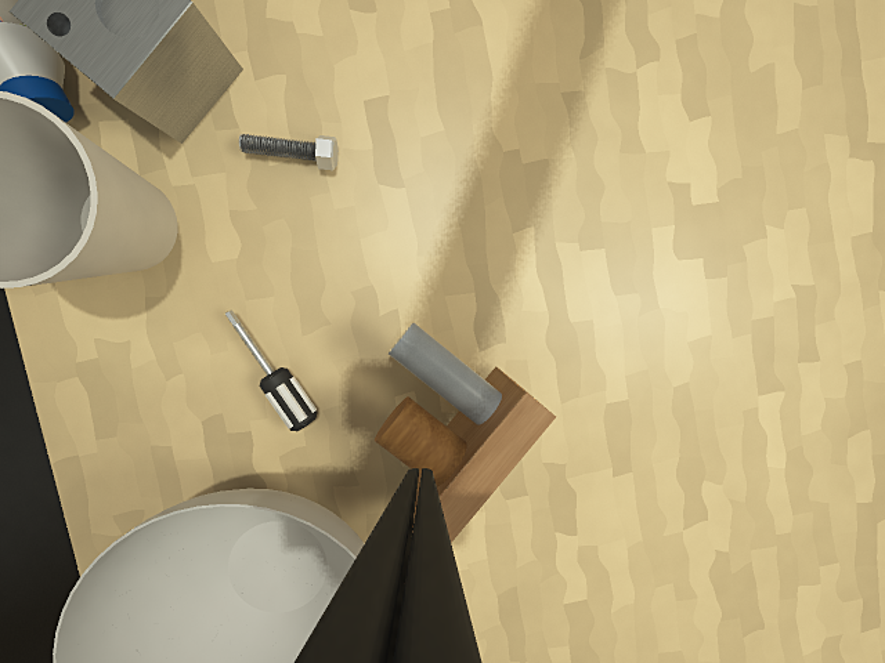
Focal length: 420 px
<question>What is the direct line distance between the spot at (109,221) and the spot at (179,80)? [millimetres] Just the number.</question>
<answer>98</answer>
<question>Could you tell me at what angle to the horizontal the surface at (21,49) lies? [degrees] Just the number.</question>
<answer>52</answer>
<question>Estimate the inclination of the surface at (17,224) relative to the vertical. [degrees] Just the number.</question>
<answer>9</answer>
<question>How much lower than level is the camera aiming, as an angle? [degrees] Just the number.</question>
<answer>84</answer>
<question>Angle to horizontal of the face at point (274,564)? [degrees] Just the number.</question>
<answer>0</answer>
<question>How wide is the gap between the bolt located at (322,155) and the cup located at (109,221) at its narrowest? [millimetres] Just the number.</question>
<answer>58</answer>
